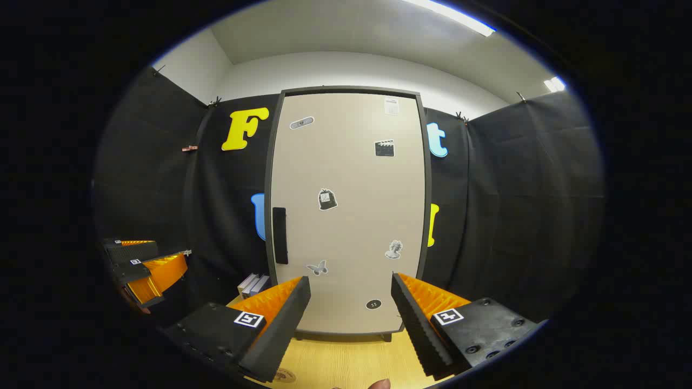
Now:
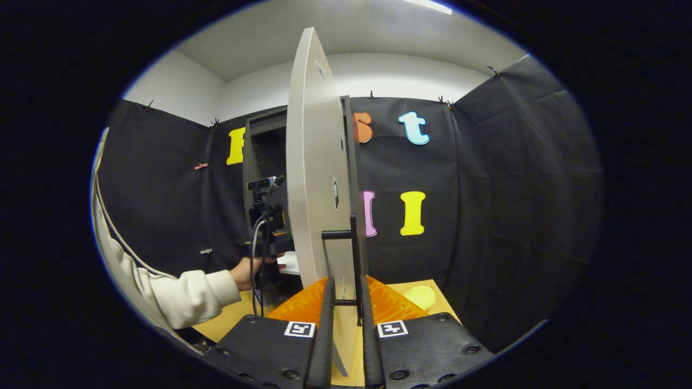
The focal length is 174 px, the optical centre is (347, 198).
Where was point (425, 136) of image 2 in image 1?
[444, 149]
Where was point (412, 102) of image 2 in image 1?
[434, 113]
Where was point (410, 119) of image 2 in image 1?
[432, 130]
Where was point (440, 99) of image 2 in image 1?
[458, 114]
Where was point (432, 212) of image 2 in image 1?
[442, 225]
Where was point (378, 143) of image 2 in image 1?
hidden
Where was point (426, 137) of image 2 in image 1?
[445, 150]
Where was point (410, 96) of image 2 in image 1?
[432, 107]
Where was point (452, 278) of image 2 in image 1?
[453, 289]
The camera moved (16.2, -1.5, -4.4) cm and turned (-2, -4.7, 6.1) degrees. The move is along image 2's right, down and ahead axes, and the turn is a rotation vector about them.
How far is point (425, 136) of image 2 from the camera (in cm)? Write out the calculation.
Same point in image 1: (444, 149)
Lens distortion: too large to triangulate
Estimated depth ≈ 91.3 cm
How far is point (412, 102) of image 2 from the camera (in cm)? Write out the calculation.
Same point in image 1: (434, 113)
Lens distortion: too large to triangulate
Estimated depth ≈ 92.0 cm
